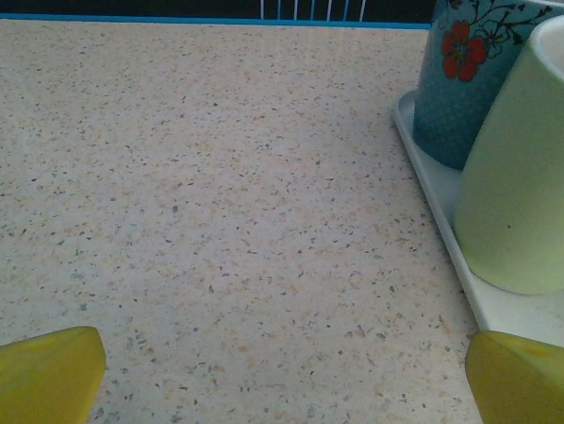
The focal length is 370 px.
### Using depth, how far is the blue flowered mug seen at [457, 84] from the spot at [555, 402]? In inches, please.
6.7 in

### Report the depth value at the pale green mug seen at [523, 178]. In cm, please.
13.5 cm

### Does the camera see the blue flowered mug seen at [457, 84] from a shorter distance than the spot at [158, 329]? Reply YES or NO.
NO

